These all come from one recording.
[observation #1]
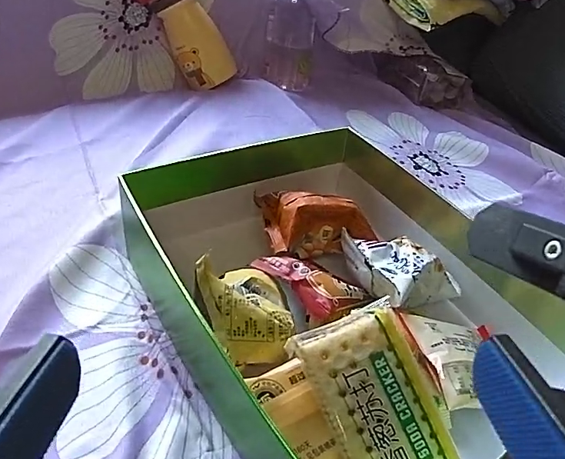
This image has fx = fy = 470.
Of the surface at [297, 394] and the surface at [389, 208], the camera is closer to the surface at [297, 394].
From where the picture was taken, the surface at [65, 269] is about 12.2 inches away.
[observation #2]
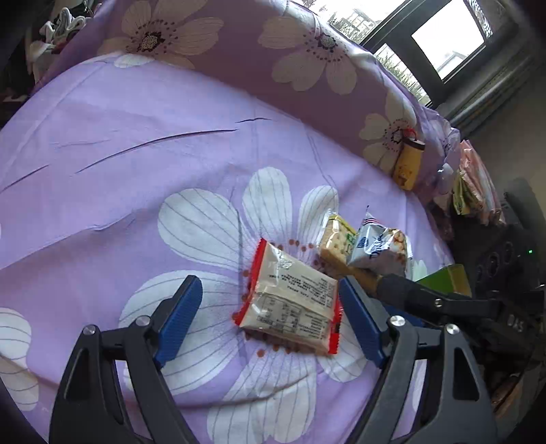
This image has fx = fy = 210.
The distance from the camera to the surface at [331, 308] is 6.5 inches.
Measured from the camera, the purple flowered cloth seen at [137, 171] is 5.3 inches away.
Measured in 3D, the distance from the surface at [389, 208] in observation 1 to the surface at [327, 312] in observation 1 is 5.4 inches.
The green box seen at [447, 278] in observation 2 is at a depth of 8.8 inches.
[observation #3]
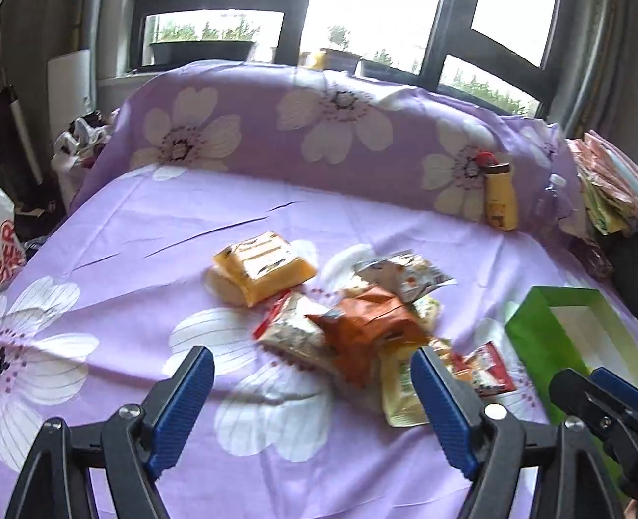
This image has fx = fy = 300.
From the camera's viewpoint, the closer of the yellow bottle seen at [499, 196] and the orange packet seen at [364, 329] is the orange packet.
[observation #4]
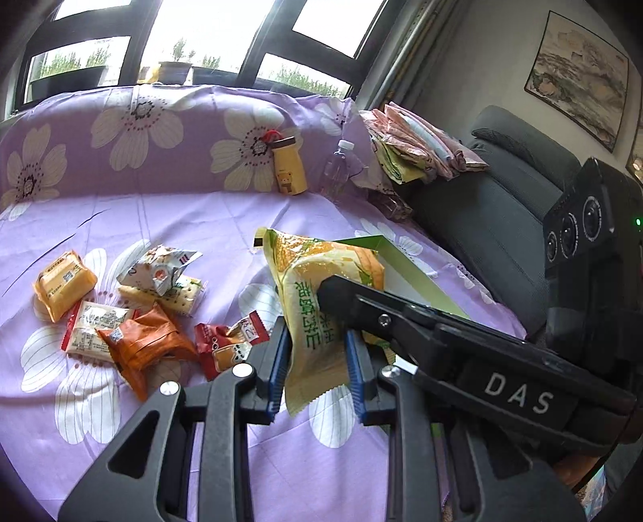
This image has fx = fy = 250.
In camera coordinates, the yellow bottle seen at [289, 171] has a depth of 21.6 inches.
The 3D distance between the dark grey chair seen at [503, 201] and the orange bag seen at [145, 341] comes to 39.6 inches.
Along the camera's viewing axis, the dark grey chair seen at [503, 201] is 27.3 inches out.
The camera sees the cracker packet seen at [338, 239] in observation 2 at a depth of 8.0 inches.
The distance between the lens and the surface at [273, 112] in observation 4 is 21.2 inches.
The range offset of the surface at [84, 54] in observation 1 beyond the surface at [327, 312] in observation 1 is 10.6 inches.
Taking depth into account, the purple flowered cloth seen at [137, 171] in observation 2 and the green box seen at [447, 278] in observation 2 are 15.6 inches apart.
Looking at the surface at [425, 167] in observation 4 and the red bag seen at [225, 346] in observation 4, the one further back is the surface at [425, 167] in observation 4.
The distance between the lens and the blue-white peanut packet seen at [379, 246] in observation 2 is 6.8 inches.
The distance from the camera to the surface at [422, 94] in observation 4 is 45.1 inches.
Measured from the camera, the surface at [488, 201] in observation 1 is 19.2 inches away.
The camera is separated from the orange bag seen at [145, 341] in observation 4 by 6.4 inches.
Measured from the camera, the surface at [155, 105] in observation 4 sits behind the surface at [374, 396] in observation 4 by 10.9 inches.
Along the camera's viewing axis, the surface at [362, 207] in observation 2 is 11.5 inches out.
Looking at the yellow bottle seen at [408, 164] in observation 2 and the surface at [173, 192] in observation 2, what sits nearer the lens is the surface at [173, 192] in observation 2.
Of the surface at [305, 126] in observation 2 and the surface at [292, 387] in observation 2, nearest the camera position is the surface at [292, 387] in observation 2.
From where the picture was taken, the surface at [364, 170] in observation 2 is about 14.7 inches away.
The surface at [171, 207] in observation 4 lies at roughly 14.6 inches from the camera.
